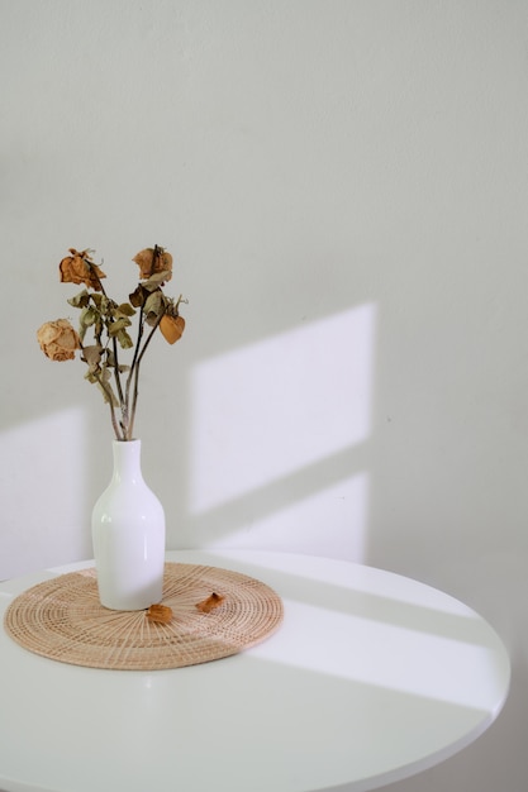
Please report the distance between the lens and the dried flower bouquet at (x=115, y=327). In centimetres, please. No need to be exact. 148 cm
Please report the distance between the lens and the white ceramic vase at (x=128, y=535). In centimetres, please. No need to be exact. 150 cm
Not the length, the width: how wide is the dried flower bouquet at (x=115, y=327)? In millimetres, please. 163 mm
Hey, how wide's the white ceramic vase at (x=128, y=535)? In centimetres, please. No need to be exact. 9 cm
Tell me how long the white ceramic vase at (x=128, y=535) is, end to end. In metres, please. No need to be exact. 0.21 m
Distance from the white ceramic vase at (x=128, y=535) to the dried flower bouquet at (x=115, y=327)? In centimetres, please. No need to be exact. 26 cm
